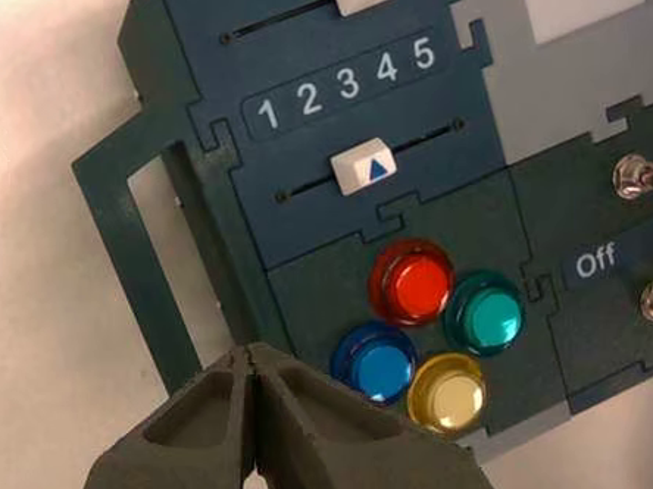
Q1. Please report the distance between the lens and the surface at column 44, row 460.
A1. 29.0 centimetres

Q2. Taking depth into account, what's the distance between the blue button @ column 374, row 361 and the surface at column 313, row 69?
A2. 10.6 centimetres

Q3. Tell me how far into the scene the blue button @ column 374, row 361 sits, measured from the camera.
A3. 23.8 centimetres

Q4. Work out how far the surface at column 313, row 69 is from the camera's viewpoint.
A4. 22.4 centimetres

Q5. How far from the surface at column 9, row 124 is the surface at column 44, row 460?
A5. 16.3 centimetres

Q6. 10 centimetres: is the surface at column 368, row 281 farther than that from the camera?
A6. yes

Q7. Please tell me the depth of the surface at column 9, row 124 as seen from the camera.
A7. 26.6 centimetres

